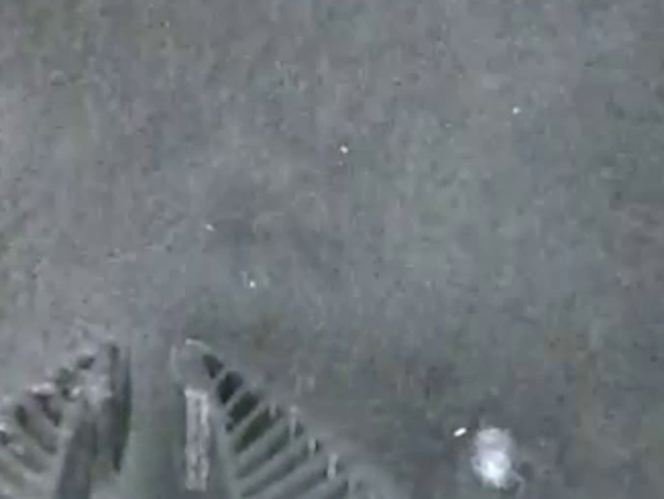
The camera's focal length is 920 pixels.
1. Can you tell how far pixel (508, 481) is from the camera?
15 centimeters
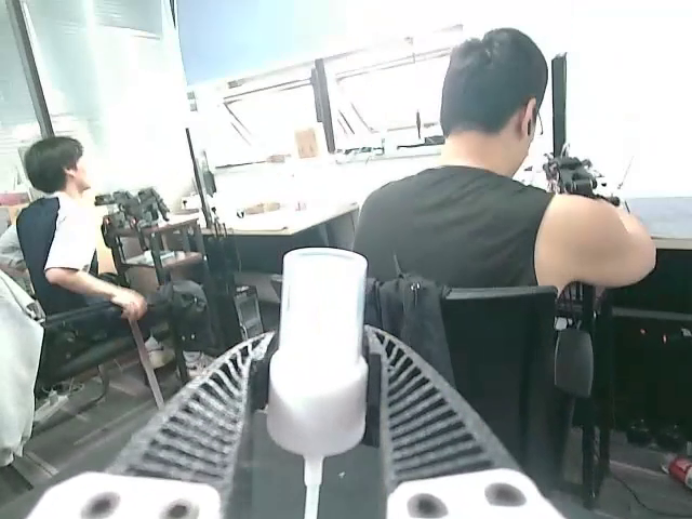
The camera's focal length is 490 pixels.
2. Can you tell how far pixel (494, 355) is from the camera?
68 centimeters
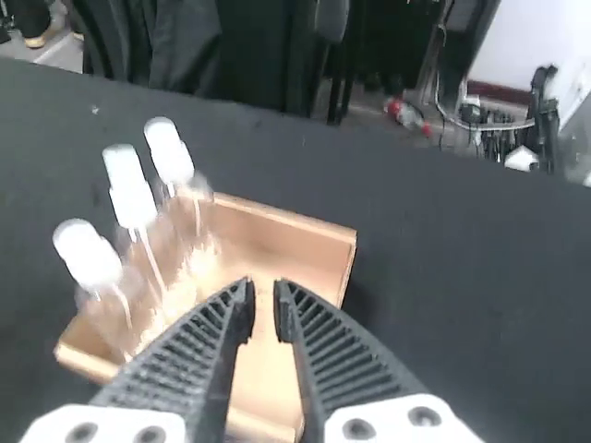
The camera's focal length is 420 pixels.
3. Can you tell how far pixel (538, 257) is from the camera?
34 centimeters
